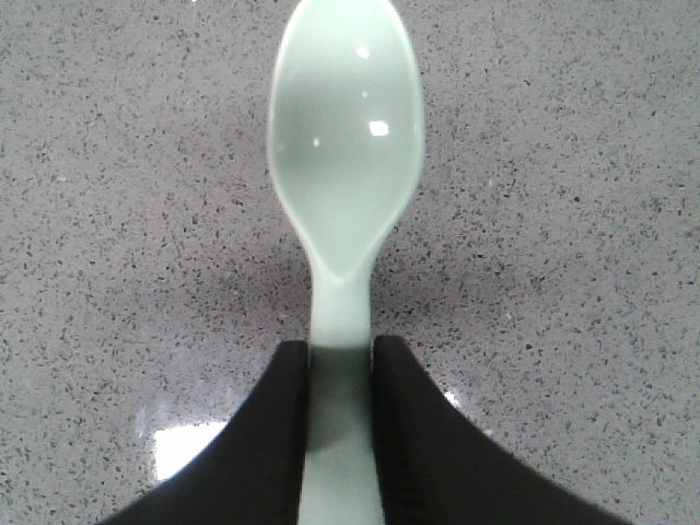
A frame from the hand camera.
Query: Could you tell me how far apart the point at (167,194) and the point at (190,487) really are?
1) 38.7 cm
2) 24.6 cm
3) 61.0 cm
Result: 2) 24.6 cm
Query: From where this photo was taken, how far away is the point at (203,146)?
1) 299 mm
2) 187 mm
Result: 1) 299 mm
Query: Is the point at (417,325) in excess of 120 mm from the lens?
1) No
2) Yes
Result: 2) Yes
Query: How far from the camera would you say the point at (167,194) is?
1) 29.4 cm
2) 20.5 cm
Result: 1) 29.4 cm
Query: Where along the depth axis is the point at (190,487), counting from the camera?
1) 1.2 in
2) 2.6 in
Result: 2) 2.6 in
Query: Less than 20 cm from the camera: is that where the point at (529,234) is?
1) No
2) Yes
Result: 1) No
